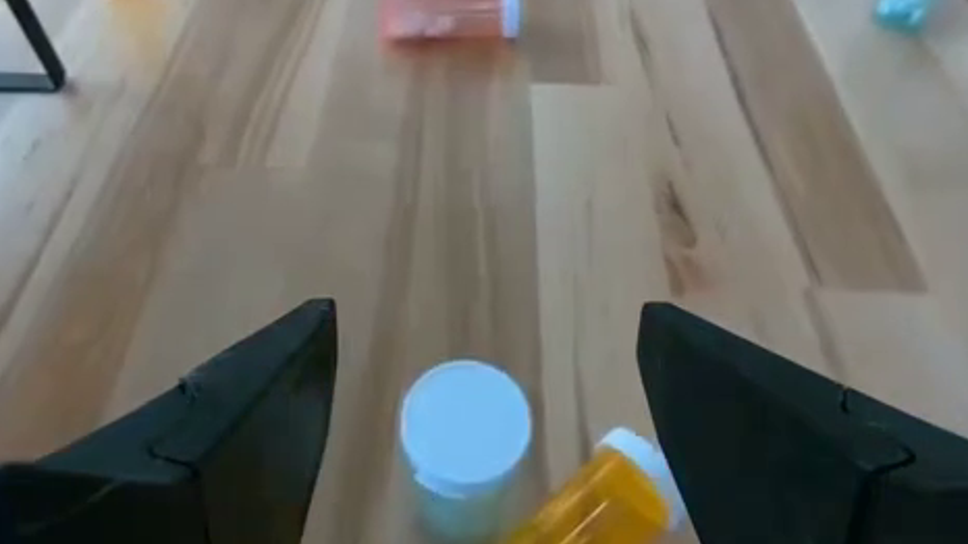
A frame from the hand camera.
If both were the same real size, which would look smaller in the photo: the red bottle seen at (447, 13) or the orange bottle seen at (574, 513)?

the red bottle

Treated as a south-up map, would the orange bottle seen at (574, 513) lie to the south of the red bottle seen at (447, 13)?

no

